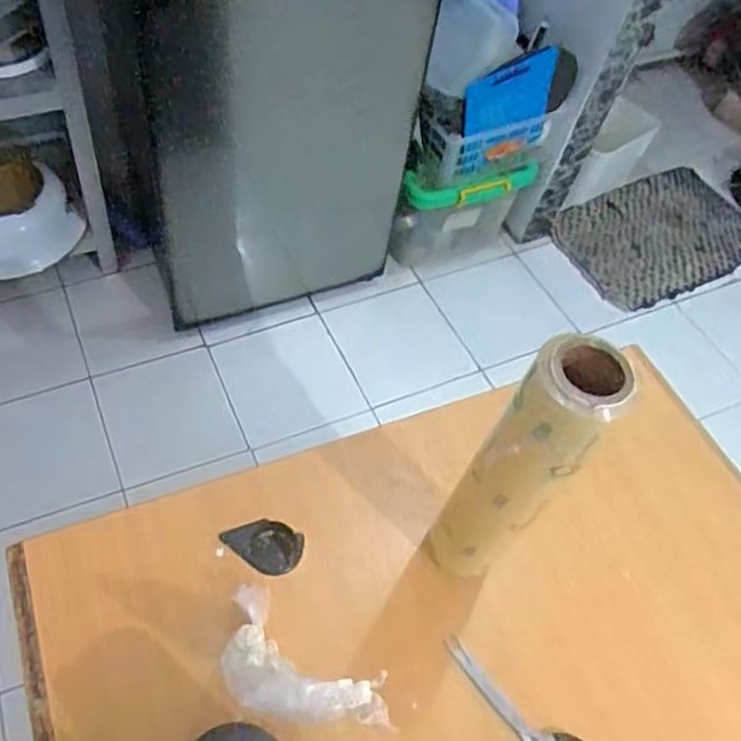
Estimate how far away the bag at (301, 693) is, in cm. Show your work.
Endpoints: (233, 599), (388, 711)
Physical span ≈ 15.5 cm
Apparent span = √((388 − 233)² + (711 − 599)²) = 191 px
Focal length ≈ 700 px
Depth = focal length × physical span / apparent span = 700 × 15.5 / 191 = 56.8 cm
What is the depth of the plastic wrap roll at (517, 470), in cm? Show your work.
Endpoints: (608, 341), (438, 566)
Physical span ≈ 22.4 cm
Apparent span = √((608 − 438)² + (566 − 341)²) = 282 px
Depth = focal length × physical span / apparent span = 700 × 22.4 / 282 = 55.6 cm
